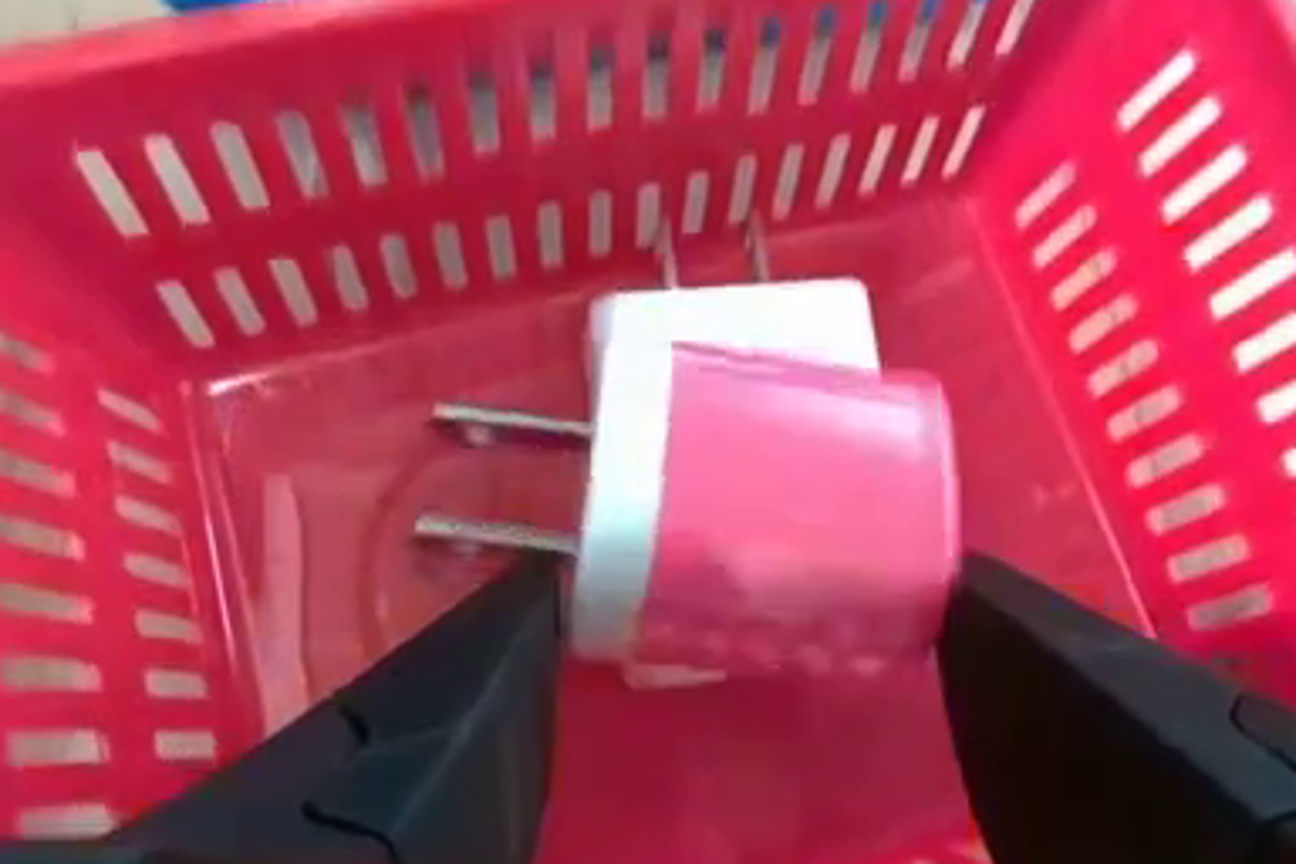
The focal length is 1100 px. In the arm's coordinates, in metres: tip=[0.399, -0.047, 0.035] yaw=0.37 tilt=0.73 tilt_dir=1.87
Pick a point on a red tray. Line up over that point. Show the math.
Red tray: pixel (35, 200)
Spot straight below the gripper: (771, 612)
Offset right in the picture ≈ -0.079 m
Offset up in the picture ≈ 0.042 m
Picture right, in the arm's axes = (cos(yaw), sin(yaw)) = (cos(0.37), sin(0.37)) = (0.932, 0.362)
Picture up, in the arm's axes = (-sin(yaw), cos(yaw)) = (-0.362, 0.932)
Move = offset right × picture right + offset up × picture up = -0.079 × (0.932, 0.362) + 0.042 × (-0.362, 0.932) = (-0.089, 0.011) m
Target = tip + move = (0.399, -0.047) + (-0.089, 0.011) = (0.310, -0.036) m
Length of the move = √((-0.089)² + 0.011²) = 0.090 m
Lined up before the move (within 0.02 m)? 0.090 ≥ 0.02, so no
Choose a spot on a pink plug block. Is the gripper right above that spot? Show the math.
Pink plug block: pixel (781, 518)
Spot straight below the gripper: (771, 612)
Offset right in the picture ≈ 0.000 m
Offset up in the picture ≈ 0.008 m
Picture right, in the arm's axes = (cos(yaw), sin(yaw)) = (cos(0.37), sin(0.37)) = (0.932, 0.362)
Picture up, in the arm's axes = (-sin(yaw), cos(yaw)) = (-0.362, 0.932)
Move = offset right × picture right + offset up × picture up = 0.000 × (0.932, 0.362) + 0.008 × (-0.362, 0.932) = (-0.003, 0.007) m
Target = tip + move = (0.399, -0.047) + (-0.003, 0.007) = (0.396, -0.040) m
Length of the move = √((-0.003)² + 0.007²) = 0.008 m
Lined up (within 0.02 m)? 0.008 < 0.02, so yes
